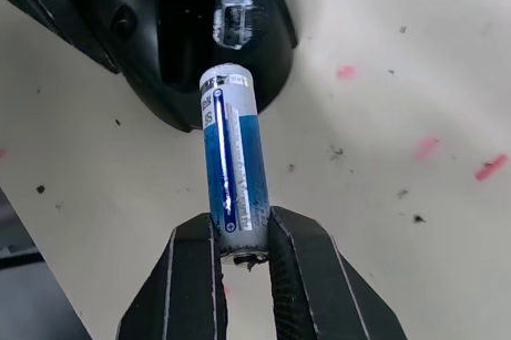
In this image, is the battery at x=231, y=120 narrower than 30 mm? Yes.
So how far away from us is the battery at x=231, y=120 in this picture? Its depth is about 106 mm.
